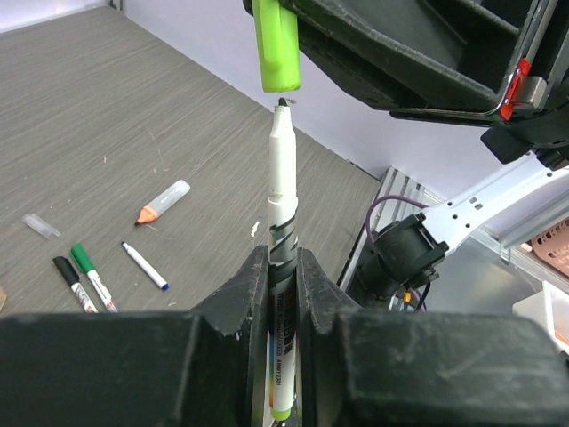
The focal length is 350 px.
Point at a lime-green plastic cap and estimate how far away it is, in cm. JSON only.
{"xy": [276, 22], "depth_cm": 8.9}
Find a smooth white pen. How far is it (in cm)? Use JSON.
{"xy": [161, 282], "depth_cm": 43.4}
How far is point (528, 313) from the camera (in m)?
0.598
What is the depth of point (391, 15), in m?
0.099
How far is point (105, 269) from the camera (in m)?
0.425
